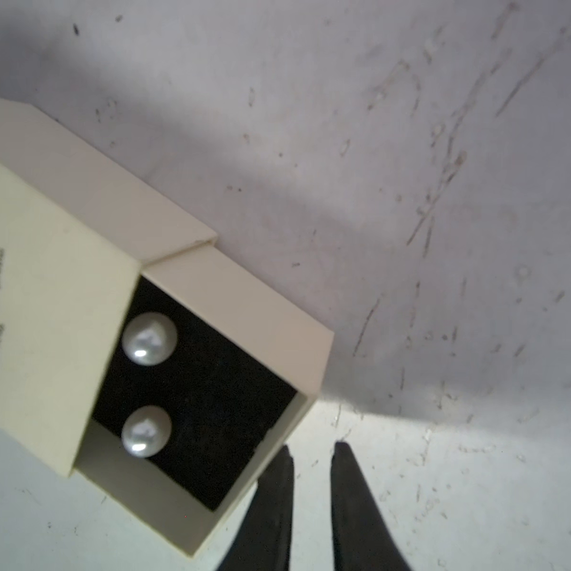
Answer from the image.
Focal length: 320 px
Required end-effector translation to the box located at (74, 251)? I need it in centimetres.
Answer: It's 5.8 cm to the left, 5.8 cm up and 1.0 cm forward.
